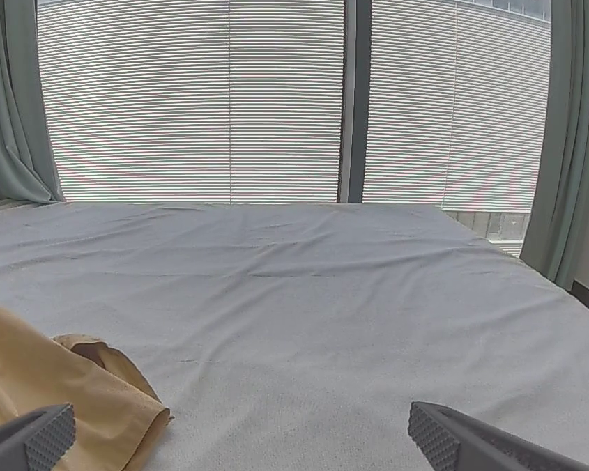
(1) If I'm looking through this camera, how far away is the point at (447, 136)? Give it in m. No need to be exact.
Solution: about 1.50 m
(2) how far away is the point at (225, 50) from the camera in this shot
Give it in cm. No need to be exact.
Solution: about 137 cm
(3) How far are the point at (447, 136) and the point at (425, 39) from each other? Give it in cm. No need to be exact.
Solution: about 42 cm
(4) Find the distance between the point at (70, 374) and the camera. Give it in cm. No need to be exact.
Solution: about 37 cm
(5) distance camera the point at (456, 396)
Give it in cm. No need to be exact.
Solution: about 47 cm
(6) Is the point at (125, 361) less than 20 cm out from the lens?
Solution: nope
